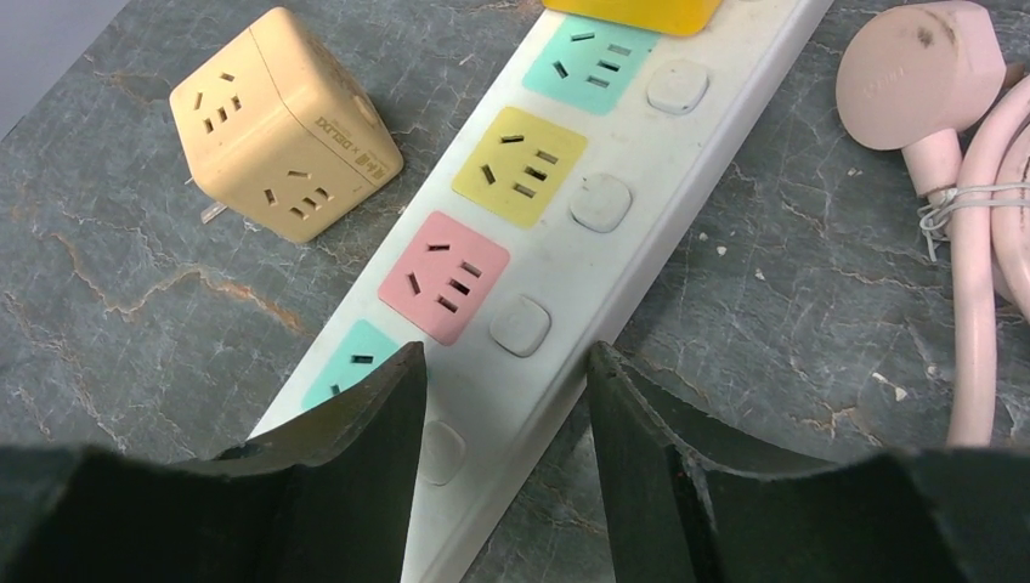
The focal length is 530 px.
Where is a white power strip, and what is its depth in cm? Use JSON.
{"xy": [573, 272], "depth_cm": 14.6}
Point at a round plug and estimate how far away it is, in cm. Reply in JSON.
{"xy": [921, 75], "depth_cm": 13.1}
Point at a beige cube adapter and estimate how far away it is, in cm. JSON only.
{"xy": [284, 134], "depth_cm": 17.3}
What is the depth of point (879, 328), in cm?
14.4
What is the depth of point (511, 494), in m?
0.15
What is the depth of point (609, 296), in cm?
14.1
